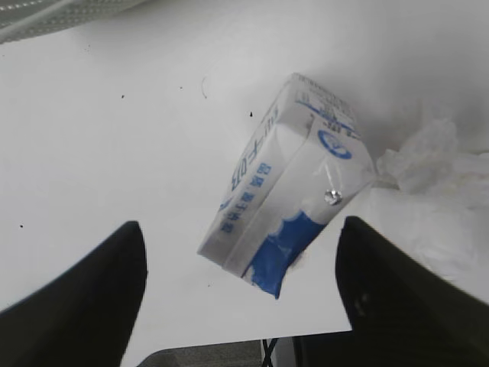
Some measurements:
Prompt: how far is the milk at pixel (291, 183) off the gripper line vertically in the hand cam
(in centimetres) Answer in a sentence.
Response: It's 1.7 centimeters up.

Prompt: Should the TCP slide left or right to align with the milk at pixel (291, 183)? Tell me briefly.
Response: From what I can see, right.

Prompt: What's the distance from my viewpoint to the milk at pixel (291, 183)? (in centimetres) Answer in a sentence.
Response: It's roughly 12.6 centimeters from the lens.

